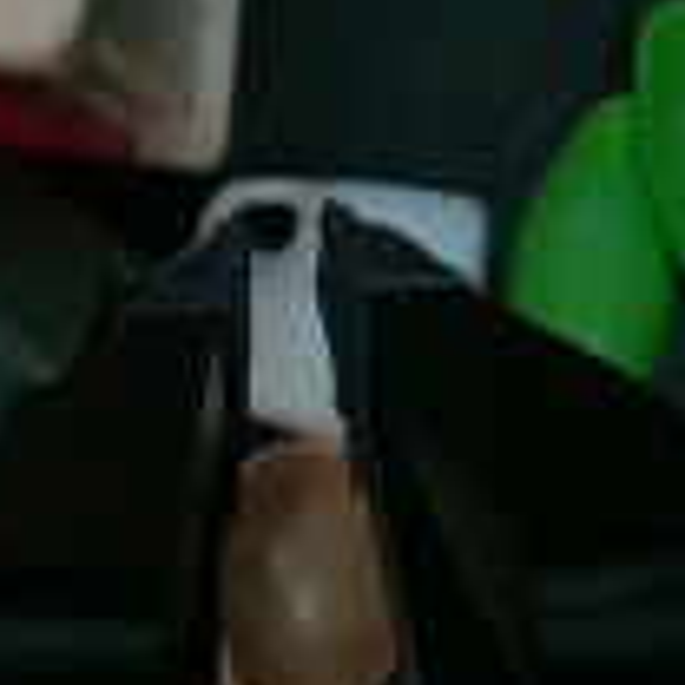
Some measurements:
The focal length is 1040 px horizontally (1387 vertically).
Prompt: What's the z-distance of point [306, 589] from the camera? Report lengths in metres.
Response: The depth is 0.199 m.

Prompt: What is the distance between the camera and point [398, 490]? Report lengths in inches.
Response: Estimated at 4.9 in.

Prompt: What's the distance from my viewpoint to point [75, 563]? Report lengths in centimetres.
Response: Close to 7.4 cm.

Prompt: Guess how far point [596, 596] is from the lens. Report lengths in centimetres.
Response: About 7.6 cm.

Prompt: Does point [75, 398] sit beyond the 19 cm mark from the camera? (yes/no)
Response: no

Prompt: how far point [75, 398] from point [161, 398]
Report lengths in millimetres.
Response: Roughly 8 mm in a straight line.

